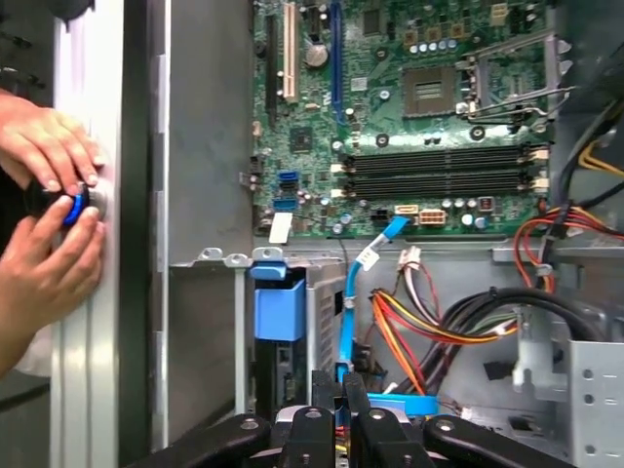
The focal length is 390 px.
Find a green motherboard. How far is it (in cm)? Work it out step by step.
Position in the image: (409, 106)
Edges: (253, 119), (549, 119)
Span in the image = 549 - 253 = 296 px
Physical span ≈ 24.5 cm
Depth = focal length · physical span / span in the image = 390 · 24.5 / 296 = 32.3 cm
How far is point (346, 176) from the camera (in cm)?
33.2
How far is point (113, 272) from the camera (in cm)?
42.8
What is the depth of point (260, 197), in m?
0.357
